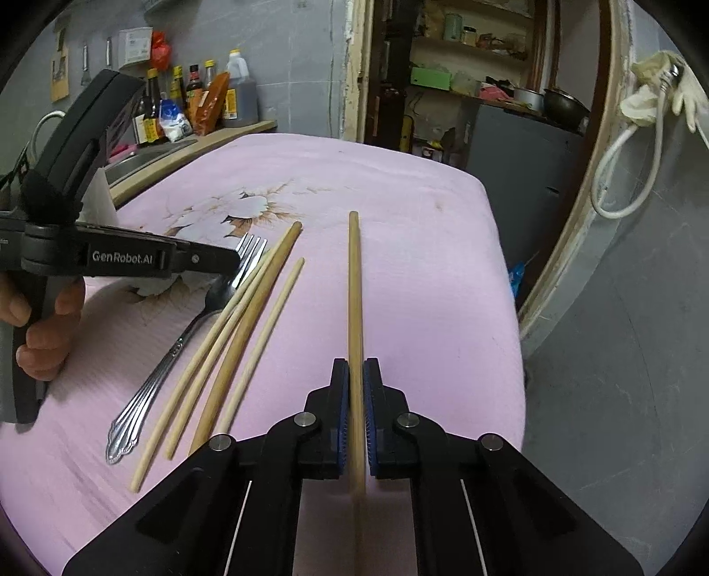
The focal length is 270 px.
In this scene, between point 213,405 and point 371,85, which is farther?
point 371,85

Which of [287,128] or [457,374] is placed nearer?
[457,374]

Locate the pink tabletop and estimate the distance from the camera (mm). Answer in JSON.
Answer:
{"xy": [426, 275], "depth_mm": 185}

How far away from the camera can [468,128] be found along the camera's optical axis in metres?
0.872

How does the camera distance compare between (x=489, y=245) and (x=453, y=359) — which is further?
(x=489, y=245)

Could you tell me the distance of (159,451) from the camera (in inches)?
3.65

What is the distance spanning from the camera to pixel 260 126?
62.3 cm

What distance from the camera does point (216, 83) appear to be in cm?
51.9

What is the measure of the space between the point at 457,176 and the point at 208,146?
521mm

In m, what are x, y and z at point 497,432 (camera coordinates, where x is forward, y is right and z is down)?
(0.111, 0.074, 0.069)

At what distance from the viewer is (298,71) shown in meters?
0.552

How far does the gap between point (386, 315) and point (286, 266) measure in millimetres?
82

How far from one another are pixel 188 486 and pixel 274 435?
0.102 feet

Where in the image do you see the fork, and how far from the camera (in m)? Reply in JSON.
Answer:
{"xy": [177, 346], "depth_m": 0.139}

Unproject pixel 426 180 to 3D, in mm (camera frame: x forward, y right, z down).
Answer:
(328, 99, -153)

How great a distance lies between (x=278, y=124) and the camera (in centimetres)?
68.1

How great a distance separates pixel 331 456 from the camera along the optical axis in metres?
0.067

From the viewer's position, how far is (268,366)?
135 millimetres

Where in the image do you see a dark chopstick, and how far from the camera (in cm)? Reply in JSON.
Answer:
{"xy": [355, 284], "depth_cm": 16.6}

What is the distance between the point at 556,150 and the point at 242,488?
122.9 cm
